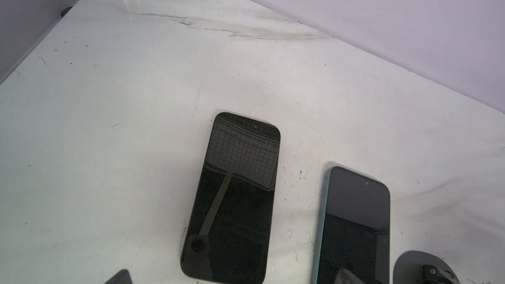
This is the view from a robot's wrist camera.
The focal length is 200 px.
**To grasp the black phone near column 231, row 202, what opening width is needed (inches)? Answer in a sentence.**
The black phone near column 231, row 202 is approximately 2.9 in in width.

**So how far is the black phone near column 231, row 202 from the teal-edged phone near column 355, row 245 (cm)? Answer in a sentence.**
Taking depth into account, the black phone near column 231, row 202 and the teal-edged phone near column 355, row 245 are 12.7 cm apart.

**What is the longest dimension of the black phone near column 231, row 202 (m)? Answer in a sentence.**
The span of the black phone near column 231, row 202 along its longest direction is 0.149 m.

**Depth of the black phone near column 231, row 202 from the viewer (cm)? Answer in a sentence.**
The black phone near column 231, row 202 appears at a camera distance of 18.8 cm.

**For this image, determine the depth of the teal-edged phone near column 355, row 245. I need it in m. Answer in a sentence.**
Looking through the camera, the teal-edged phone near column 355, row 245 is about 0.196 m away.

